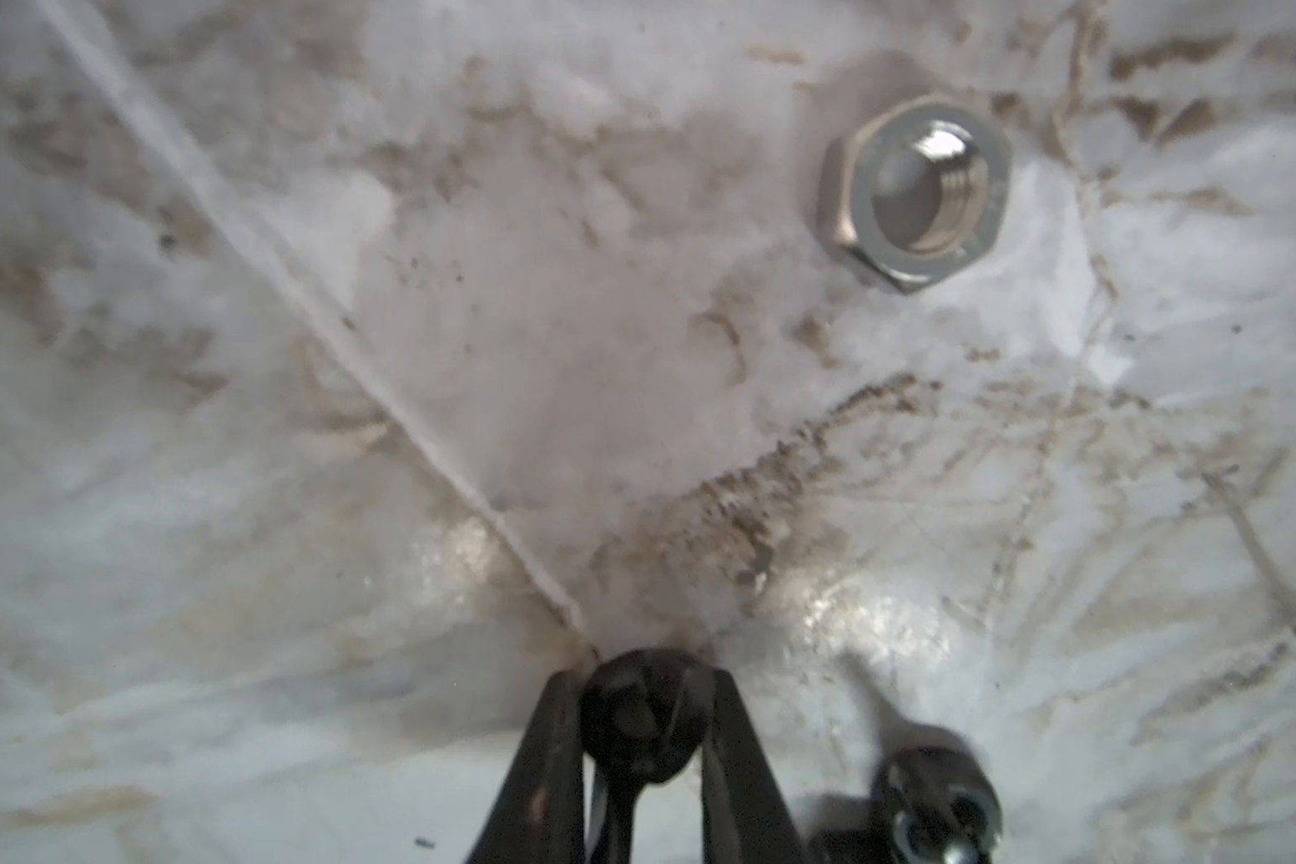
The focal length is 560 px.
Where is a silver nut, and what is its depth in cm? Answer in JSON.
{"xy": [916, 173], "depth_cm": 7.7}
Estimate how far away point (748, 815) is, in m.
0.064
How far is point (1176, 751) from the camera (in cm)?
10.2
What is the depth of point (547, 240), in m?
0.082
